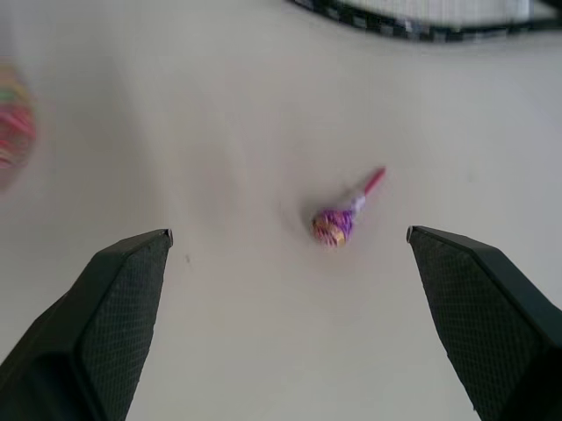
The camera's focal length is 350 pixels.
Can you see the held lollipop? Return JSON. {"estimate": false}
How far off is pixel column 325, row 223 from pixel column 156, row 271 (centimeters)? Return JSON. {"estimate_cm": 13.9}
Is there a purple lollipop in this image? Return JSON. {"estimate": true}
